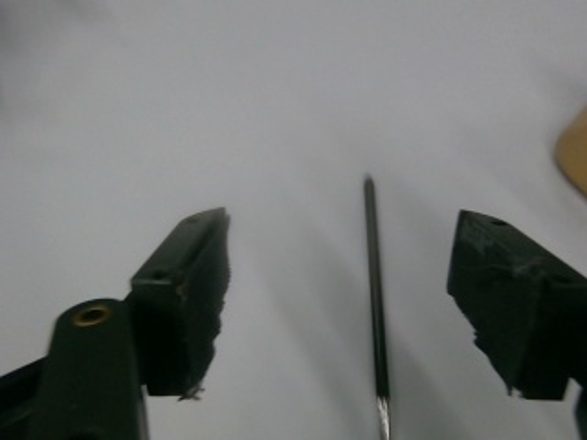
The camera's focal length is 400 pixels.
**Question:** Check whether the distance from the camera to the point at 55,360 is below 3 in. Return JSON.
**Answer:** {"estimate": true}

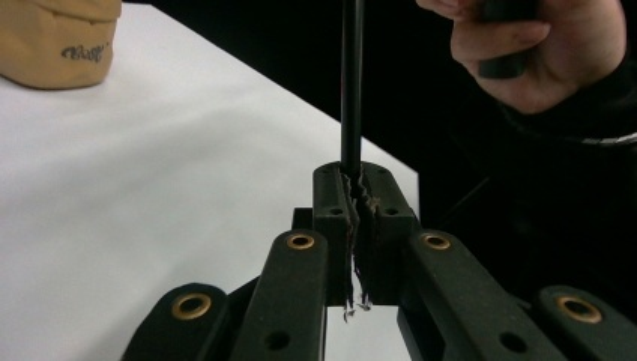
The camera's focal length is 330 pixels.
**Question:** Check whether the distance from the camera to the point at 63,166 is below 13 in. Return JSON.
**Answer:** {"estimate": true}

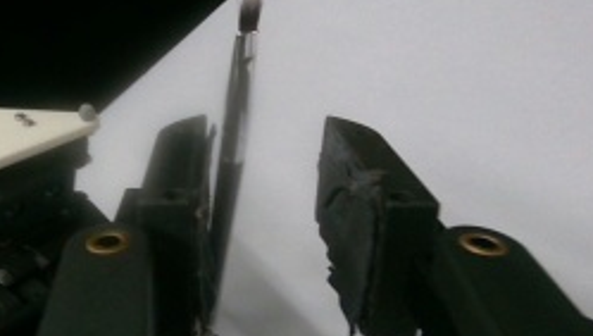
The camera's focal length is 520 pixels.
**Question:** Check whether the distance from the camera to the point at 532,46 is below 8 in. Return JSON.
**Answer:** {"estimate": false}

